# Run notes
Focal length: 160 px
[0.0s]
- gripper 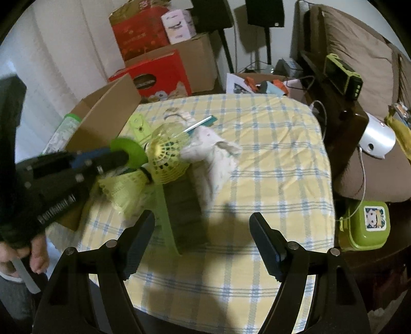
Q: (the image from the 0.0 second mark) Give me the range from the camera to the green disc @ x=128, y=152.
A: 6.2 inches
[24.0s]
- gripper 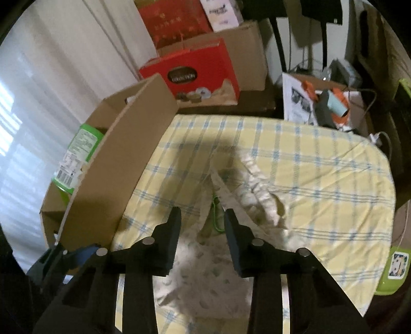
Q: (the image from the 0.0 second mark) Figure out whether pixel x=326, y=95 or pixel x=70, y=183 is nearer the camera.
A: pixel x=70, y=183
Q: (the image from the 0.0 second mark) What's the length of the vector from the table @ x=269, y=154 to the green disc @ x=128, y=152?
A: 7.1 inches
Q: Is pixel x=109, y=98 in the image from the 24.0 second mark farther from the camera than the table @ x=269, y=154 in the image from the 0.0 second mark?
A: yes
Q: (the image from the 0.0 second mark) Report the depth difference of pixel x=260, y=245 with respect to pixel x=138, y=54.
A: -17.4 inches
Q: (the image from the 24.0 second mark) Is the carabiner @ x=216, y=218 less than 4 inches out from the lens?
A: no
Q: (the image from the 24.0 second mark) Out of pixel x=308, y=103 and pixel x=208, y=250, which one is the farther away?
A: pixel x=308, y=103
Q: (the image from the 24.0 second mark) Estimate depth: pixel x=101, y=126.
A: 13.9 inches
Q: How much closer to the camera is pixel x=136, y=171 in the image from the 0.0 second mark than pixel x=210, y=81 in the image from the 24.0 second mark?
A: 10.7 inches
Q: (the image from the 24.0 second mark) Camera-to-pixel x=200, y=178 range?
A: 8.3 inches
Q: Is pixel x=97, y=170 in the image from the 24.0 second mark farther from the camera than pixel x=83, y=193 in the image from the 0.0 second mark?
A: yes
